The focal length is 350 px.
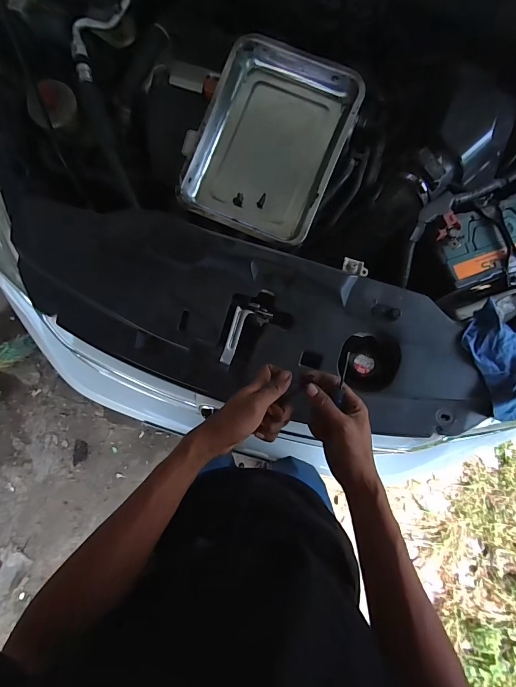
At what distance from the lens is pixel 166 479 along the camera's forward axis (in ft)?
1.31

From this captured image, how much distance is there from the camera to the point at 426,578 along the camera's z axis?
1.50 metres

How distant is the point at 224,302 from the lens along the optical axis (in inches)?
23.86

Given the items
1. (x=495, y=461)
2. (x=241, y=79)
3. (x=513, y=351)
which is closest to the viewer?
(x=513, y=351)

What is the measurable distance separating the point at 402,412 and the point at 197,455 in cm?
39.0

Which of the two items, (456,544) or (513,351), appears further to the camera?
(456,544)

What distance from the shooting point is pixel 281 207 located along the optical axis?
710mm

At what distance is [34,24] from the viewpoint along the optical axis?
66.3cm

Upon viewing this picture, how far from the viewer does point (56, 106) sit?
24.31 inches

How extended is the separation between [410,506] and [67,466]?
4.856ft

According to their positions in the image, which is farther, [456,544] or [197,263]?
[456,544]

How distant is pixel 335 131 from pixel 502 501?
158.6 centimetres

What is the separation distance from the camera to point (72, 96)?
632mm

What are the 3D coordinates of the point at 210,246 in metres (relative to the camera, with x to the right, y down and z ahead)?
(-0.080, -0.164, 0.596)

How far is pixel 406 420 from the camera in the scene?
0.63 metres

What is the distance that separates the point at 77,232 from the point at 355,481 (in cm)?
59.0

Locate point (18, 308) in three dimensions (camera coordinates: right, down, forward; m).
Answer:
(-0.579, -0.084, 0.851)

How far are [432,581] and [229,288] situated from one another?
1.63m

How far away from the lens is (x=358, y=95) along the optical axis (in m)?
0.65

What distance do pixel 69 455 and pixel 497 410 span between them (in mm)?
1559

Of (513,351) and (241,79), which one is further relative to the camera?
(241,79)

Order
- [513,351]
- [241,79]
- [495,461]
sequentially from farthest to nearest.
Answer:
[495,461]
[241,79]
[513,351]

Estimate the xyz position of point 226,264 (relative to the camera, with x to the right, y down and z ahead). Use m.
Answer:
(-0.054, -0.134, 0.598)
